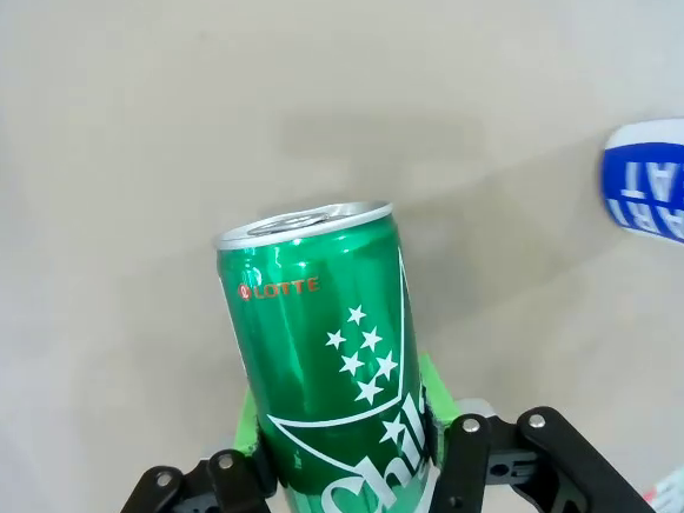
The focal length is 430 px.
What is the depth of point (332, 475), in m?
0.106
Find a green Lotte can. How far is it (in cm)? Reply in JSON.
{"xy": [314, 282], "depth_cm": 9.6}
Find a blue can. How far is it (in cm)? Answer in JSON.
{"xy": [646, 155], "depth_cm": 12.7}
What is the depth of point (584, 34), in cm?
14.8
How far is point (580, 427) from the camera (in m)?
0.191
